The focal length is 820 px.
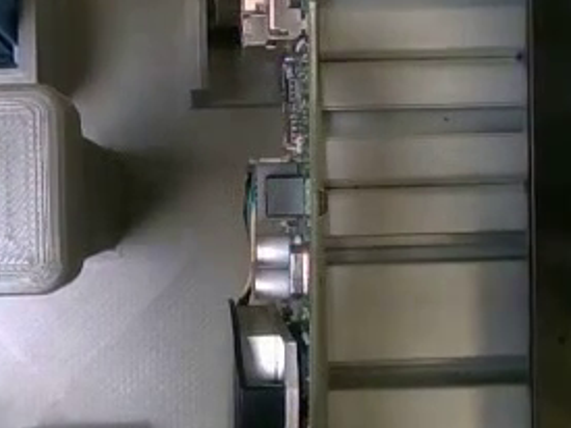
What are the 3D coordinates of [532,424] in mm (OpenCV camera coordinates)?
(73, 63, 249)

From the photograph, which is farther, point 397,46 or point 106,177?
point 397,46

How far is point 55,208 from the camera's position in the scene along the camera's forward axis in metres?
0.109

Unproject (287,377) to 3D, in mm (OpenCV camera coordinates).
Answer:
(0, 30, 151)

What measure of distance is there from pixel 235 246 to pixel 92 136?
0.055 metres

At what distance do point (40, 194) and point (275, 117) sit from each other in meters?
0.147

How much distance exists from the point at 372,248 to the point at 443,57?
0.063m

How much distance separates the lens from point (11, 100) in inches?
4.26

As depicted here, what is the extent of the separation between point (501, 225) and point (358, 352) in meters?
0.060

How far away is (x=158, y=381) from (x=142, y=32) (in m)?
0.106

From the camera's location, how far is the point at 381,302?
0.259 m

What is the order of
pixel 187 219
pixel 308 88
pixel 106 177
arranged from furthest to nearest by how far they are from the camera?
pixel 187 219, pixel 106 177, pixel 308 88

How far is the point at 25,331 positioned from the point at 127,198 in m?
0.051

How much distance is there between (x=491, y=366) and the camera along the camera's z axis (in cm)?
26.3

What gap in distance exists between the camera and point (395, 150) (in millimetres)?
259

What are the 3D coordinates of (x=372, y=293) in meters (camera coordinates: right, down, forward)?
(0.027, 0.025, 0.259)

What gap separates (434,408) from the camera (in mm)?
261

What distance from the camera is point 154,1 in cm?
24.6

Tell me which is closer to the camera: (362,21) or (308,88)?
(308,88)

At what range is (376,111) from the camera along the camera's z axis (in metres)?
0.259

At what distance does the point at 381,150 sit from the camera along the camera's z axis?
0.850ft

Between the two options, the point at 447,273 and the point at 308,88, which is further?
the point at 447,273

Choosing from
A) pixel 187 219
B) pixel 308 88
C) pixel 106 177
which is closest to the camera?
pixel 308 88
